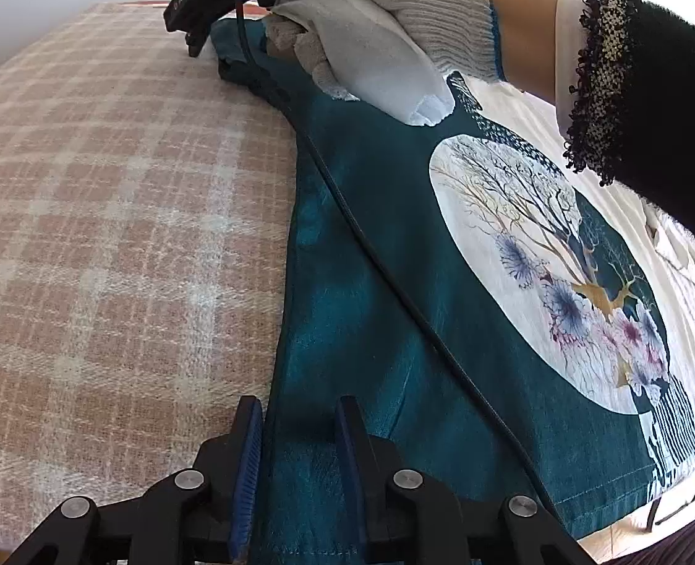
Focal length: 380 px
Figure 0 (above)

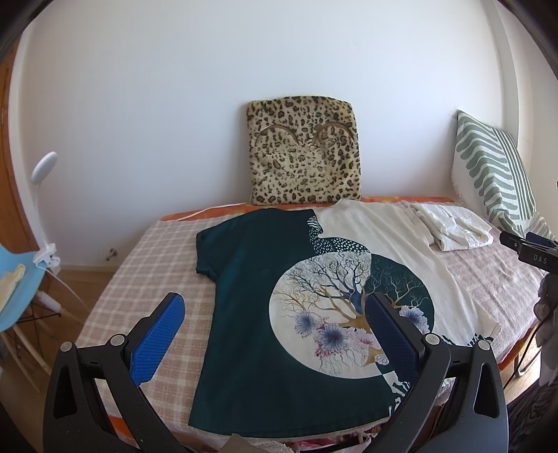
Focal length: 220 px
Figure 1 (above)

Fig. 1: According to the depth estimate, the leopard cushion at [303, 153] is 0.626 m from the camera.
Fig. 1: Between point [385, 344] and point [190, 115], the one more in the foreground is point [385, 344].
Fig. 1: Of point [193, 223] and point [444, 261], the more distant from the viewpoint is point [193, 223].
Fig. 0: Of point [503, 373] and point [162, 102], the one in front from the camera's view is point [503, 373].
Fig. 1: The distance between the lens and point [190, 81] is 0.523 m.
